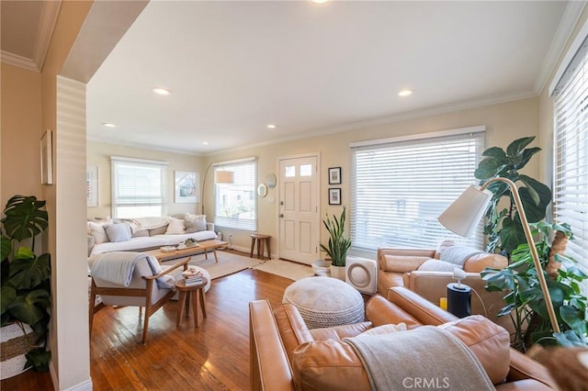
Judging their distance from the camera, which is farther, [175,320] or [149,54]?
[175,320]

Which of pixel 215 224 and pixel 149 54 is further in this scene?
pixel 215 224

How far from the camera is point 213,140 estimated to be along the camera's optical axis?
5.02m

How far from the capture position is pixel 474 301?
2.01 metres

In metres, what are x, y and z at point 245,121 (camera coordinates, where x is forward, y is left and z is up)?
(3.75, 0.74, 1.13)

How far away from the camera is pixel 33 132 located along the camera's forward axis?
6.26ft

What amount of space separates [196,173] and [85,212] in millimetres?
4993

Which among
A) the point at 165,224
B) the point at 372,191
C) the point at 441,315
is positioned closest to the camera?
the point at 441,315

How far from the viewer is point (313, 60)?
200cm

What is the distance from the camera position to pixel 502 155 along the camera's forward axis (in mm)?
2242

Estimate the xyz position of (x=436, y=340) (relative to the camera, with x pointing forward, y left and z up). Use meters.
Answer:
(0.75, -0.44, -0.45)

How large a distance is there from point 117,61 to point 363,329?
2.77 metres

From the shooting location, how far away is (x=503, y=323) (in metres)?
1.98

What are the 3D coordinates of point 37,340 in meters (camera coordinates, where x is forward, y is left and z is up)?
(1.78, 1.87, -1.06)

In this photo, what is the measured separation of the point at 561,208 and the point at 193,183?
6.48 metres

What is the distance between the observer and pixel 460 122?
3.03 metres

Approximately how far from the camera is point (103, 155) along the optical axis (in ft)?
16.1

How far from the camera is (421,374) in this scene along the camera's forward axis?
67 centimetres

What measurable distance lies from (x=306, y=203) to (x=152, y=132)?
9.95 feet

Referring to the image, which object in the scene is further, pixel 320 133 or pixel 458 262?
pixel 320 133

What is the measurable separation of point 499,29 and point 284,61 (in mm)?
1516

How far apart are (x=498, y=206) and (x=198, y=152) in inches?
239

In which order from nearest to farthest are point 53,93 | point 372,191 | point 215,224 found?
point 53,93 → point 372,191 → point 215,224
